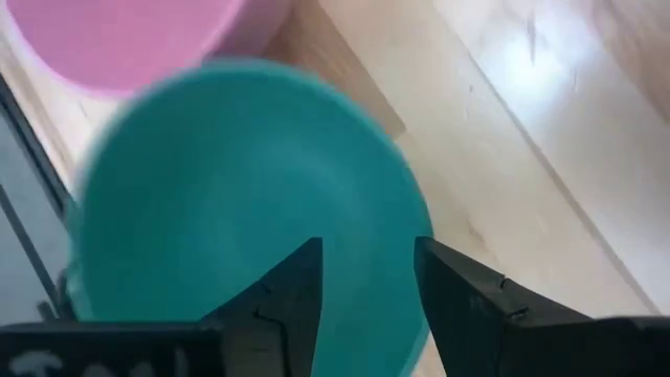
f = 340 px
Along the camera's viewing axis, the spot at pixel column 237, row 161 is 179 mm out.
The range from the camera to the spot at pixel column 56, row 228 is 268 mm.
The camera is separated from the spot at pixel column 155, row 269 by 178 mm.
